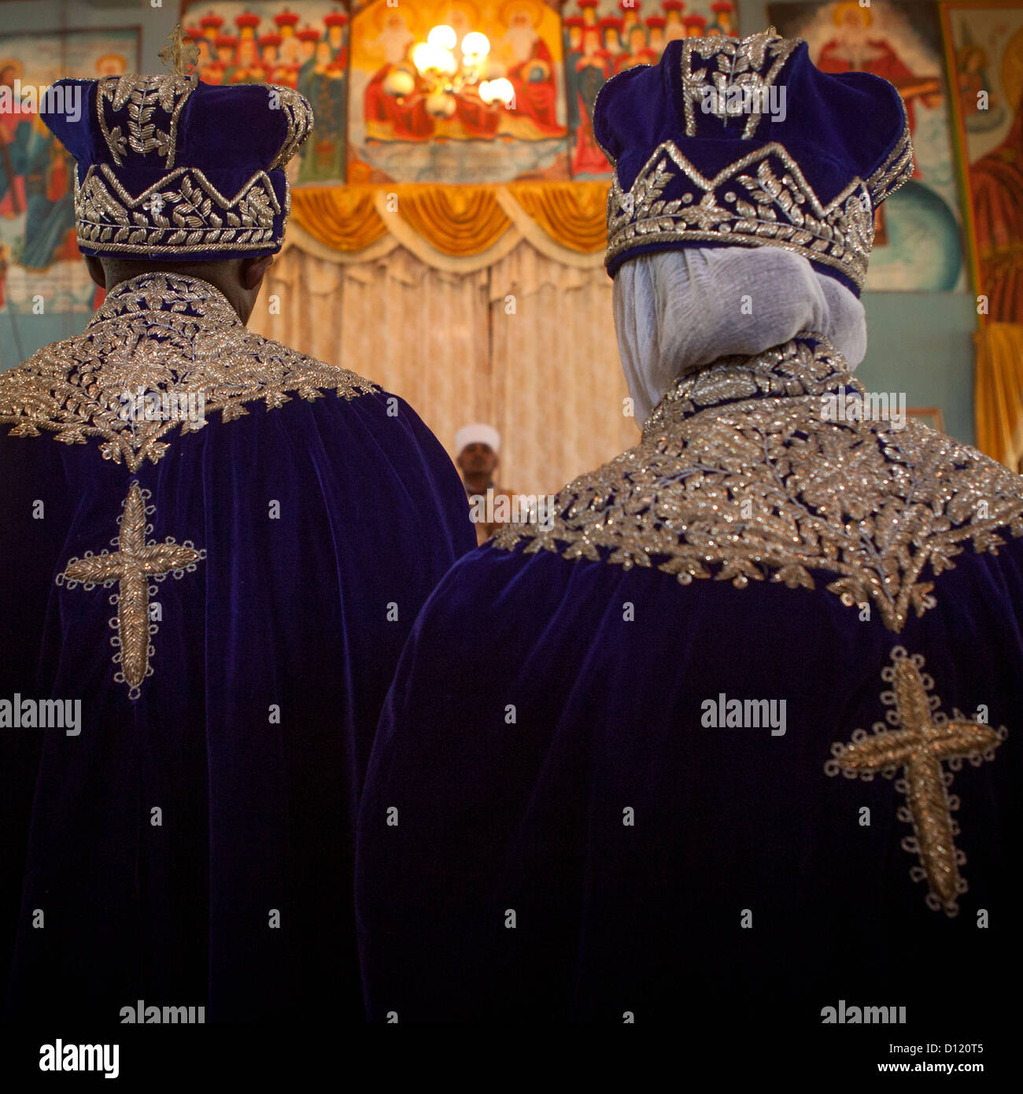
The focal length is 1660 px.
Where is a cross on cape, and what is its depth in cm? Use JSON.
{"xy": [921, 771], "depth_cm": 117.4}
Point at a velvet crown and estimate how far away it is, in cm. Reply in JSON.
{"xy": [751, 152], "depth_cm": 127.3}
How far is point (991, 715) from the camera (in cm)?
117.9
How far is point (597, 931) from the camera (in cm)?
119.4
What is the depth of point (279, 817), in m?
1.36
